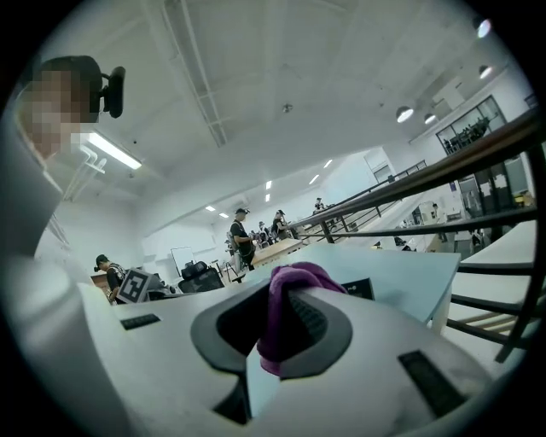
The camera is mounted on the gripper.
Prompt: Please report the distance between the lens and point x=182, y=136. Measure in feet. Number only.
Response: 6.9

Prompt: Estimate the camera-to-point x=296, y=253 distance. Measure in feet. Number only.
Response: 4.1

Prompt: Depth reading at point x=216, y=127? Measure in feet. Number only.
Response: 7.5

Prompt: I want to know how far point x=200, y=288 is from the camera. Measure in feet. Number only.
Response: 4.2

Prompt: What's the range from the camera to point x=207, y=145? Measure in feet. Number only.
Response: 8.8

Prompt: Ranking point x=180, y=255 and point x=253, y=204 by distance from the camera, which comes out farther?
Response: point x=253, y=204

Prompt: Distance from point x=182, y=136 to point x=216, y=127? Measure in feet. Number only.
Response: 2.4

